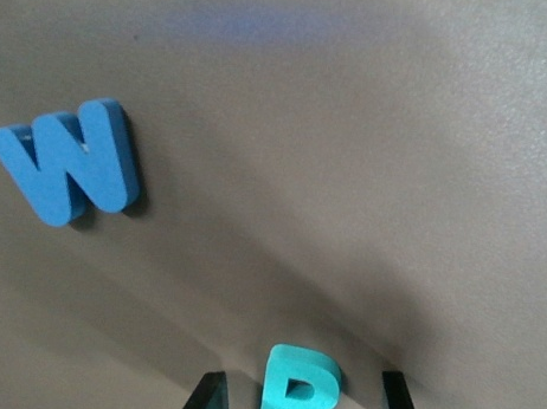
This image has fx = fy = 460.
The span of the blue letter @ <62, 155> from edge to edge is 3.7 centimetres.
